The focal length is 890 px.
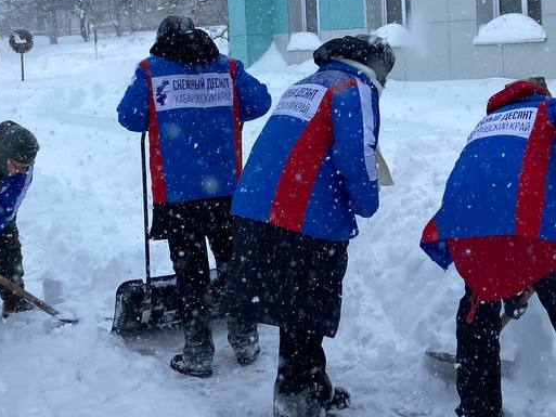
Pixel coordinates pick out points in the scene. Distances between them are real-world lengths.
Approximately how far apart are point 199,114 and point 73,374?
1.34 meters

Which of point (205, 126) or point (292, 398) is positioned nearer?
point (292, 398)

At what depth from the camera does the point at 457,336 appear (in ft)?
11.3

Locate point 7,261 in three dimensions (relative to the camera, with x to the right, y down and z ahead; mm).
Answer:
(-1537, 288, 5267)

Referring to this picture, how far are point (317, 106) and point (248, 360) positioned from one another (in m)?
1.58

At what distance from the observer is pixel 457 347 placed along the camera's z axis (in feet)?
11.5

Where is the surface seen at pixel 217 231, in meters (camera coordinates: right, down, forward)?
(-0.30, 0.11, 4.50)

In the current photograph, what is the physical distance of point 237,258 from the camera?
3620mm

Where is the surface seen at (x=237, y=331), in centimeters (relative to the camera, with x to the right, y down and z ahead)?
(-19, 59, 447)

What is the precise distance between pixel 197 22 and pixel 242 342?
21814mm

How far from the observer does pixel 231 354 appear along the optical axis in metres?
4.67

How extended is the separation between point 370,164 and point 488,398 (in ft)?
3.22

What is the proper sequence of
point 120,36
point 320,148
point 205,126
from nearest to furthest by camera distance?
point 320,148
point 205,126
point 120,36

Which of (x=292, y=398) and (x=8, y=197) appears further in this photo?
(x=8, y=197)

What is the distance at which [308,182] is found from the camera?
11.3 ft

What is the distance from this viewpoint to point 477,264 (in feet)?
10.5

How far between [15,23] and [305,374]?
50082 mm

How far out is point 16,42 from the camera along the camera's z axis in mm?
23704

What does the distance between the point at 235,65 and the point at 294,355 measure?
5.22 feet

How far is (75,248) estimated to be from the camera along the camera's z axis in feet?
21.6

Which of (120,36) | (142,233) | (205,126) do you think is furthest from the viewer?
(120,36)

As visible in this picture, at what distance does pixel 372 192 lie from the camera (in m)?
3.40
